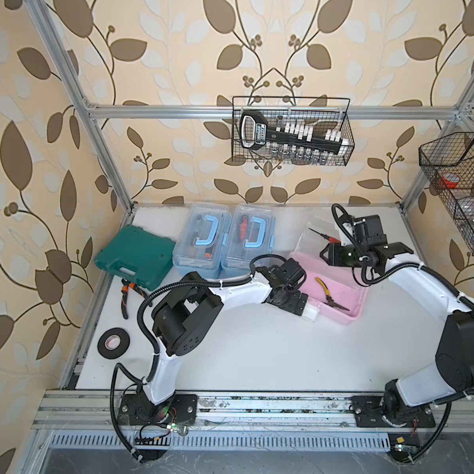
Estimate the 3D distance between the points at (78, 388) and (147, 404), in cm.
29.2
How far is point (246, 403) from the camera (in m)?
0.767
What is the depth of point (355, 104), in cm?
92.5
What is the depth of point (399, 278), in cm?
58.7
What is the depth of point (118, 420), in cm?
73.4
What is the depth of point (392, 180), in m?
1.167
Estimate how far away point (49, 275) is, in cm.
79.8
